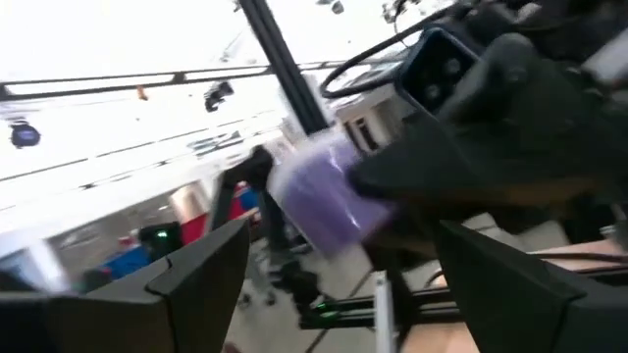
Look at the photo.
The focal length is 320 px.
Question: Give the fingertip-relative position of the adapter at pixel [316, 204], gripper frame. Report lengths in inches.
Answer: left: 0.4 in, up: 0.3 in, forward: 0.4 in

